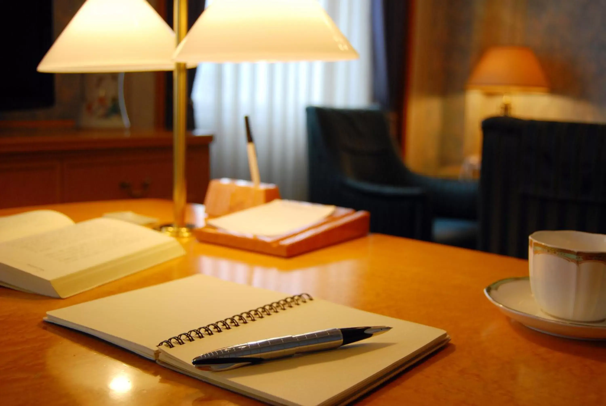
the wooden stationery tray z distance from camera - 1131 millimeters
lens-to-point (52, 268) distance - 978 millimeters
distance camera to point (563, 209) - 1654 millimeters
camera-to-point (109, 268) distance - 1000 millimeters
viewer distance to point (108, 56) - 1143 millimeters
